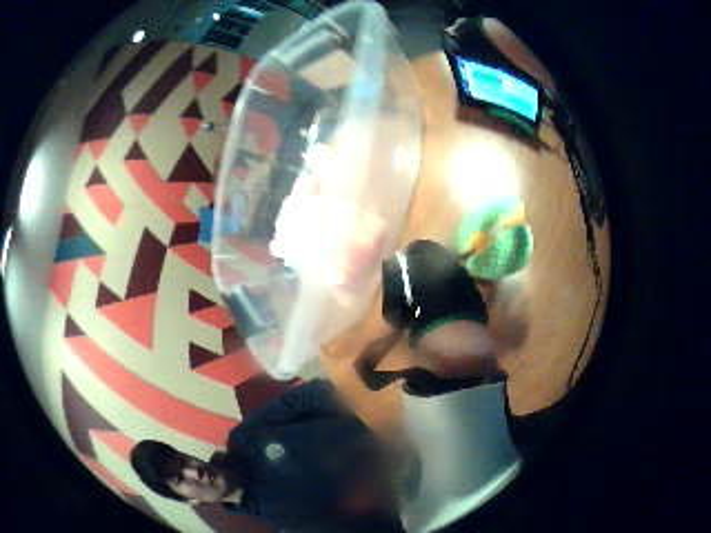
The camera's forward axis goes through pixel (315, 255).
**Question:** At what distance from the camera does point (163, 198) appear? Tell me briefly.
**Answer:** Roughly 1.50 m from the viewpoint.

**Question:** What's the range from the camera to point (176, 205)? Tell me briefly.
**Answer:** Around 1.63 m.

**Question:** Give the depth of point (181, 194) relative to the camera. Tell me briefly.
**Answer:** Point (181, 194) sits about 1.65 m away.

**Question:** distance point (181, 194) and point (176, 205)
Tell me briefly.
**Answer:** About 0.15 m, straight-line.

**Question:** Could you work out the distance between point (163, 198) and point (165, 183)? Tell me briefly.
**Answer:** Best guess: 0.19 m.

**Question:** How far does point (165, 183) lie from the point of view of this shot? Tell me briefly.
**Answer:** It's roughly 1.49 m from the lens.

